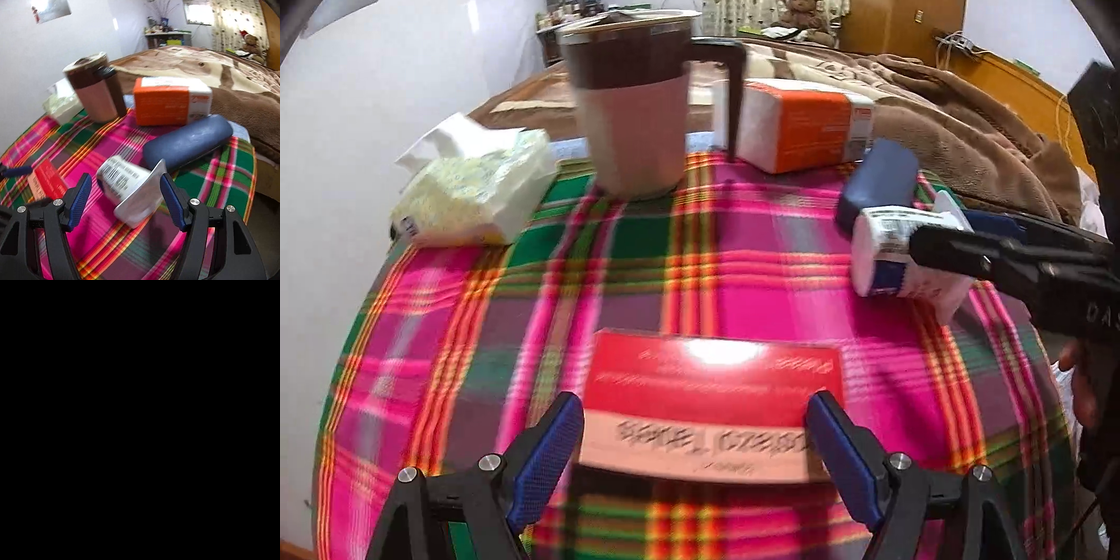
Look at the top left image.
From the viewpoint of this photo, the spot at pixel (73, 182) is 0.174 m away.
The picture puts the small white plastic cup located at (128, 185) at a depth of 0.110 m.
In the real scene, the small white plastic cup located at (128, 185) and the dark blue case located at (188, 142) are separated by 0.107 m, point to point.
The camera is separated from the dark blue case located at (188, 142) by 0.175 m.
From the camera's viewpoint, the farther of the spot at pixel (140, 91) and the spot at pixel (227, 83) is the spot at pixel (227, 83).
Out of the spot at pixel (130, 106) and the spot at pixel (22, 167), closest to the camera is the spot at pixel (22, 167).
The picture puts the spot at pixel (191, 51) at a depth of 1.054 m.
